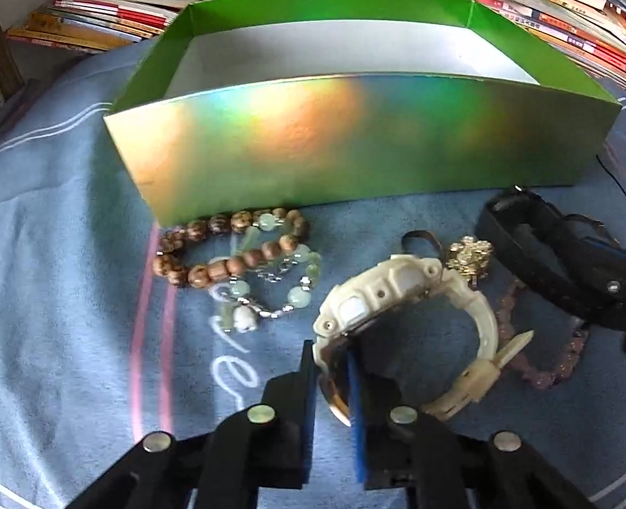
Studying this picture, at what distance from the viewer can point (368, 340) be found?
0.437 ft

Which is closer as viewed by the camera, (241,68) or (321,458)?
(321,458)

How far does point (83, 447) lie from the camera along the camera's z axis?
104mm

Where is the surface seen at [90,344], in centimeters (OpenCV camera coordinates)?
(-10.6, 4.1, 13.1)

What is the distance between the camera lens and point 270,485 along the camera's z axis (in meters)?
0.065

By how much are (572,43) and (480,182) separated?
39.5cm

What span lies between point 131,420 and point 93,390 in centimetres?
2.5

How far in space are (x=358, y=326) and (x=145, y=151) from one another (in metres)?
0.109

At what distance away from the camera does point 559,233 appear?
0.132 meters

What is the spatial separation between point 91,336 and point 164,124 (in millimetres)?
103

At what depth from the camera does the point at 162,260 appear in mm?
148

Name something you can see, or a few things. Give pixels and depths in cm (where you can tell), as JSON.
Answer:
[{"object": "jade bead chain", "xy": [275, 288]}, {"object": "wooden bead bracelet", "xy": [231, 250]}, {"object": "open green box", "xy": [357, 134], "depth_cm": 13.7}, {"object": "cream watch", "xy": [401, 288], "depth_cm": 10.1}, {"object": "pink bead bracelet", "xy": [549, 355]}]

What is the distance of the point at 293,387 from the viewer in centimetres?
9.3

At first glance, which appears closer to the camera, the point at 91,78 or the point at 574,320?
the point at 574,320

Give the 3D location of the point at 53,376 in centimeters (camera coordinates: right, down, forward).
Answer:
(-12.9, 5.8, 12.2)

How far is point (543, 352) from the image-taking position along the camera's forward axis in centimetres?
12.3

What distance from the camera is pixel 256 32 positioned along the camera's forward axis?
251 mm

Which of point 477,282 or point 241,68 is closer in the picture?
point 477,282
